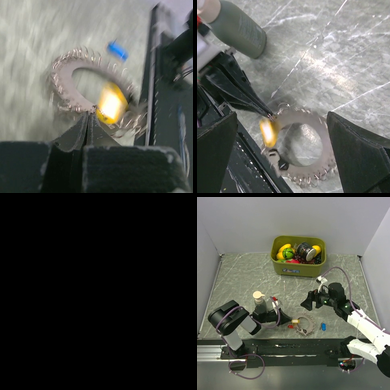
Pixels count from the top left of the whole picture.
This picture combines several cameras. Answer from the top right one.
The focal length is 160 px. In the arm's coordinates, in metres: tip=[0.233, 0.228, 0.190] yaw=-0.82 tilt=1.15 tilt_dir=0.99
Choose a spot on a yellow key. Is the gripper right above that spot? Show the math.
Yellow key: pixel (269, 132)
Spot straight below the gripper: (328, 123)
Gap right in the picture ≈ -0.089 m
Gap up in the picture ≈ -0.017 m
Picture right, in the arm's axes = (cos(yaw), sin(yaw)) = (cos(-0.82), sin(-0.82)) = (0.682, -0.731)
Picture up, in the arm's axes = (-sin(yaw), cos(yaw)) = (0.731, 0.682)
Move = gap right * picture right + gap up * picture up = -0.089 * (0.682, -0.731) + (-0.017) * (0.731, 0.682) = (-0.073, 0.053) m
Goal = tip + move = (0.233, 0.228) + (-0.073, 0.053) = (0.160, 0.281) m
Length of the move = sqrt((-0.073)^2 + 0.053^2) = 0.090 m
Lined up (within 0.02 m)? 0.090 >= 0.02, so no
